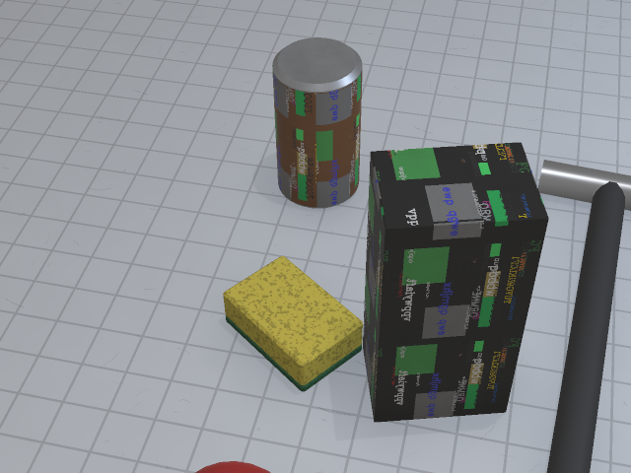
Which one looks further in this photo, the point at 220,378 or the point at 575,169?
the point at 575,169

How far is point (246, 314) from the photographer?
66.7 centimetres

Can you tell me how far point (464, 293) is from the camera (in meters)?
0.56

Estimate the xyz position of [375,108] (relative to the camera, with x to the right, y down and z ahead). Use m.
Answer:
(0.053, -0.113, 0.873)

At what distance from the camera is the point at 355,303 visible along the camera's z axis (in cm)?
71.3

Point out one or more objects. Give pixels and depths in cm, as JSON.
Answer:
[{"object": "box", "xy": [449, 277], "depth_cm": 54.5}]

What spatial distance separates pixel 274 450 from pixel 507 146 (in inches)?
9.48

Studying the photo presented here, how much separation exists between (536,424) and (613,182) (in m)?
0.22

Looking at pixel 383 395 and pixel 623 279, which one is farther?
pixel 623 279

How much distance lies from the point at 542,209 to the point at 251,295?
0.23m

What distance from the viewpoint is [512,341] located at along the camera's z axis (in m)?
0.59

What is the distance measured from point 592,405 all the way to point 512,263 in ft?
0.45

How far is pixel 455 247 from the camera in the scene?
52.8 centimetres

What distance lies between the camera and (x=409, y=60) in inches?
36.41

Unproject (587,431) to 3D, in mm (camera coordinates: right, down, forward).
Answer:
(167, 120, 606)

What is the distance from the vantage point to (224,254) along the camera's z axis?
0.75 m

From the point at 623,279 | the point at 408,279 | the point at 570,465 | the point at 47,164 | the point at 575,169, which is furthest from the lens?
the point at 47,164

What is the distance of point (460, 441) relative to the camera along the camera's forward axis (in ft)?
2.06
